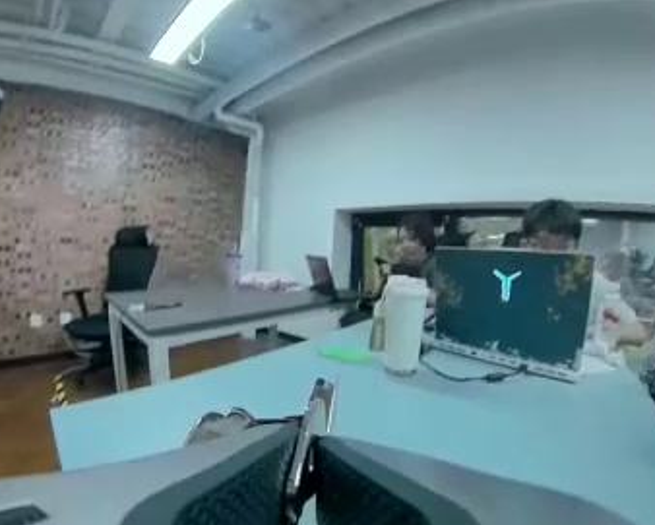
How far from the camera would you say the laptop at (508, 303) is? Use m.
0.60
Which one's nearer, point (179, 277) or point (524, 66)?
point (524, 66)
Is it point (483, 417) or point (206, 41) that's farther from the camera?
point (206, 41)
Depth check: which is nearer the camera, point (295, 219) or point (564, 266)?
point (564, 266)
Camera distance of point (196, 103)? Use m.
2.58
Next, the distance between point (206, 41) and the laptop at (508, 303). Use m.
2.99
